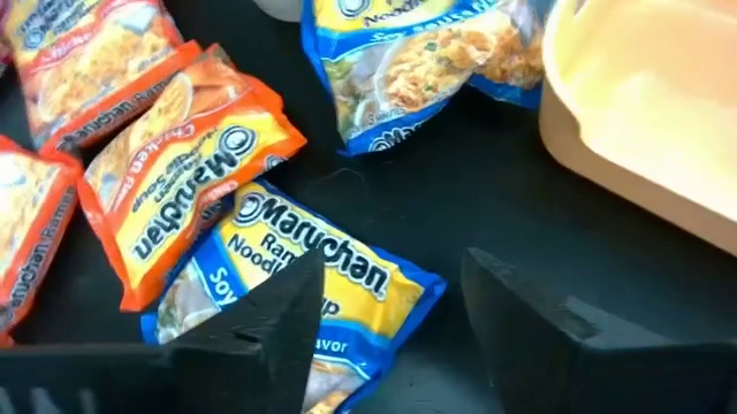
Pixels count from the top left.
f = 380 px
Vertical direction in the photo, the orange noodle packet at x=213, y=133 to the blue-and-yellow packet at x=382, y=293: down.
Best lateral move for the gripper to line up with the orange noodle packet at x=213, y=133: left.
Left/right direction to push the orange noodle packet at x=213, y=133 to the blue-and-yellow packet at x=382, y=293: right.
